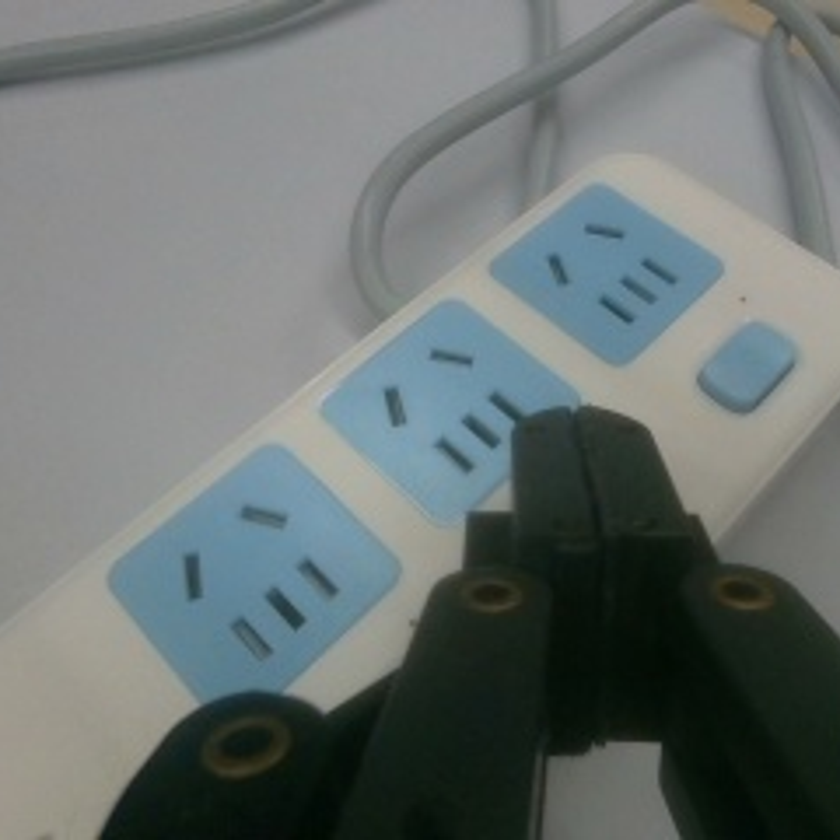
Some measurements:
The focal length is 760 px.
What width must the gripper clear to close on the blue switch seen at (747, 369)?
I'd put it at 11 mm.
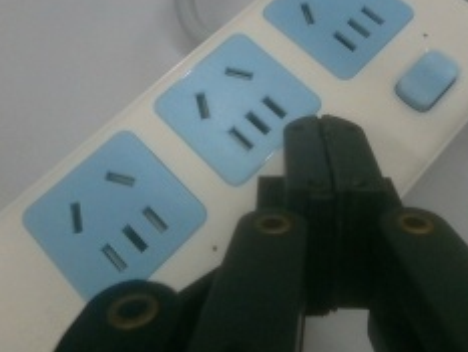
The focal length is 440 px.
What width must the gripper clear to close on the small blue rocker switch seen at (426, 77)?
I'd put it at 12 mm.
